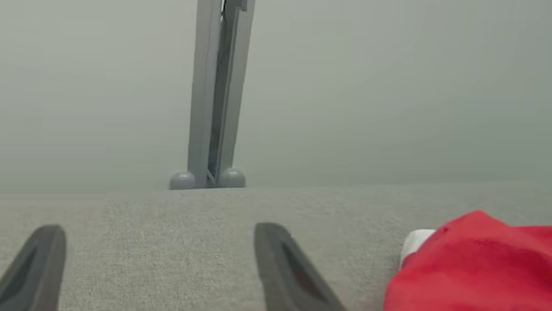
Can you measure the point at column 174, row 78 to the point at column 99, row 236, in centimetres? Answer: 36 centimetres.
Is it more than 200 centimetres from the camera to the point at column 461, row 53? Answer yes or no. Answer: No.
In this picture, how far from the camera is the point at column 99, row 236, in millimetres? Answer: 316 millimetres.
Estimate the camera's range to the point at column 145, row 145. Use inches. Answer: 26 inches.
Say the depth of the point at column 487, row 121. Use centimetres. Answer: 81 centimetres.
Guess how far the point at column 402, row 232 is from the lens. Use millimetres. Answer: 378 millimetres.
